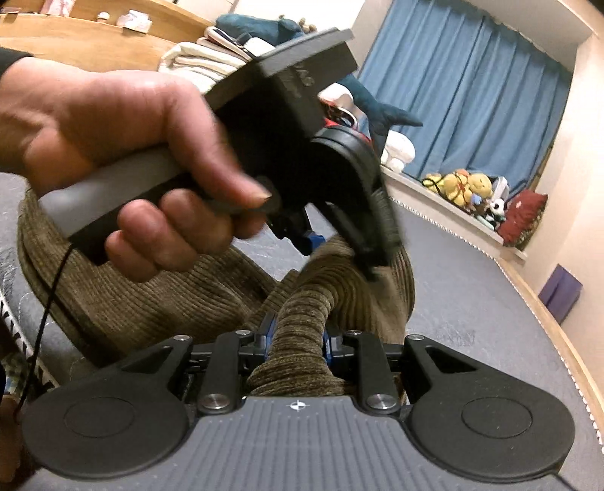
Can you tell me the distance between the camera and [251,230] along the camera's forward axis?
155mm

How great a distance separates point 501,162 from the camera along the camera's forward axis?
176.1 centimetres

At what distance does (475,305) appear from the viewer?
0.665 m

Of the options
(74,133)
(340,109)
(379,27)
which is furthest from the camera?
(379,27)

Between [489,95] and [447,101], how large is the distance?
1.296 feet

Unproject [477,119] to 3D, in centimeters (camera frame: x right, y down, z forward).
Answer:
(137.9, -104.5, 170.4)

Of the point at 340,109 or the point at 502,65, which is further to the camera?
the point at 502,65

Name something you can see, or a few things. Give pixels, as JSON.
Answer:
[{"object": "pants", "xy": [302, 321]}]

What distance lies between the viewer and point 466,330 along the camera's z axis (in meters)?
0.523

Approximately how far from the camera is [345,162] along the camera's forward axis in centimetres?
13.2

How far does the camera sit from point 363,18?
4.236 feet

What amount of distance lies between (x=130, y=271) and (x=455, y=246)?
4.407 ft

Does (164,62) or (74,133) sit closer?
(74,133)

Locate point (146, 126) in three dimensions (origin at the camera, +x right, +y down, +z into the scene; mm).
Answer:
(-71, -59, 107)

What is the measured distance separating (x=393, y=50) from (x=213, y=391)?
2474 mm

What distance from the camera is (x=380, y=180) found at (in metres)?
0.142

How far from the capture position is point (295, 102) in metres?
0.122

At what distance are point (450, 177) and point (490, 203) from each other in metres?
0.314
